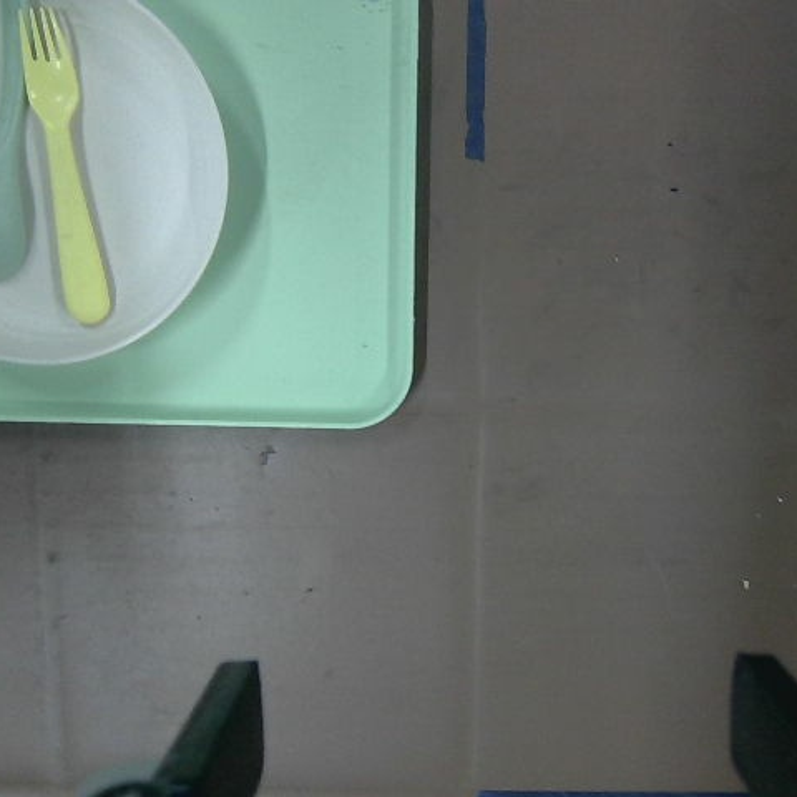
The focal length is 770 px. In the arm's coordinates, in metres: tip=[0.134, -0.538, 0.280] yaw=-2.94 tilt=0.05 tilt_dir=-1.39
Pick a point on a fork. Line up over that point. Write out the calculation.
Fork: at (53, 90)
Where the gripper would land: (457, 470)
Error right in the picture ≈ -0.205 m
Error up in the picture ≈ 0.208 m
Picture right, in the arm's axes = (cos(yaw), sin(yaw)) = (cos(-2.94), sin(-2.94)) = (-0.980, -0.200)
Picture up, in the arm's axes = (-sin(yaw), cos(yaw)) = (0.200, -0.980)
Move = error right × picture right + error up × picture up = -0.205 × (-0.980, -0.200) + 0.208 × (0.200, -0.980) = (0.242, -0.163) m
New position = tip + move = (0.134, -0.538) + (0.242, -0.163) = (0.376, -0.701) m
Length of the move = √(0.242² + (-0.163)²) = 0.292 m
Lined up before the move (within 0.02 m)? 0.292 ≥ 0.02, so no
